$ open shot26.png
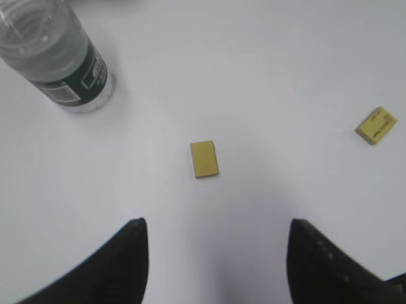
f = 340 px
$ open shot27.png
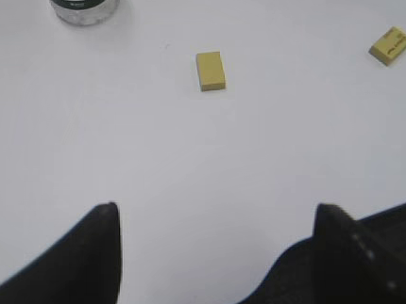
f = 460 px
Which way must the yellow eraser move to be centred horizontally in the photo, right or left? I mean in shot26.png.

left

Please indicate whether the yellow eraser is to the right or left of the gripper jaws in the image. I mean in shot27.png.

right

